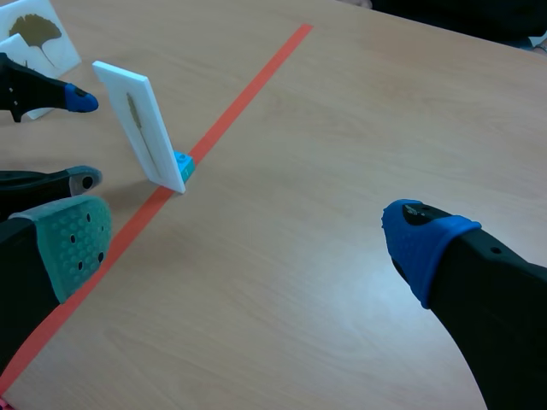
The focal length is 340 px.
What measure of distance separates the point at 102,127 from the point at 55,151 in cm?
6.2

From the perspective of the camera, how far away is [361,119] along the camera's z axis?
1.458 ft

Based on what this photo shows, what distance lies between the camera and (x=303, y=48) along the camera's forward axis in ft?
1.717

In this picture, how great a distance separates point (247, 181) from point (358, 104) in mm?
196

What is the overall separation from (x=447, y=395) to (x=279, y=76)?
1.411 feet

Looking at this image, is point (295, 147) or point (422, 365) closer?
point (422, 365)

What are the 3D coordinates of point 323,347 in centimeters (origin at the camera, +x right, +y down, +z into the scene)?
(4.0, 12.8, 29.7)

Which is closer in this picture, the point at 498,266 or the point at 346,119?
the point at 498,266

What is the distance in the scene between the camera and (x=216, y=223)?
0.361 m

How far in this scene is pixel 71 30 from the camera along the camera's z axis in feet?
1.780

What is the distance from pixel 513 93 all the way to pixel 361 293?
387 mm

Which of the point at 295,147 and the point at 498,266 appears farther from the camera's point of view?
the point at 295,147

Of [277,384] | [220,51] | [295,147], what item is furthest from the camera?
[220,51]

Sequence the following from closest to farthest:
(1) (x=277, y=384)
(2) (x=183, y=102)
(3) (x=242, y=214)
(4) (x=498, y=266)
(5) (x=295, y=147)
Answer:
(4) (x=498, y=266) → (1) (x=277, y=384) → (3) (x=242, y=214) → (5) (x=295, y=147) → (2) (x=183, y=102)

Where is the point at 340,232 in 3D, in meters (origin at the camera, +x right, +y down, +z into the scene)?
(0.066, 0.031, 0.356)

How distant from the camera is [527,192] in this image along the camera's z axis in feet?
1.266

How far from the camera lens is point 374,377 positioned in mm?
285

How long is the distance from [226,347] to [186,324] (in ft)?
0.141

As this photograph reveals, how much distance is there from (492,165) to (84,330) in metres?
0.482

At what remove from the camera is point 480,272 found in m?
0.074

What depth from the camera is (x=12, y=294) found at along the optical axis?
80mm

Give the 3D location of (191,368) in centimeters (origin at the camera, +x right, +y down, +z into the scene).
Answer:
(-7.6, 14.3, 28.6)

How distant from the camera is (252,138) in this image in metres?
0.423
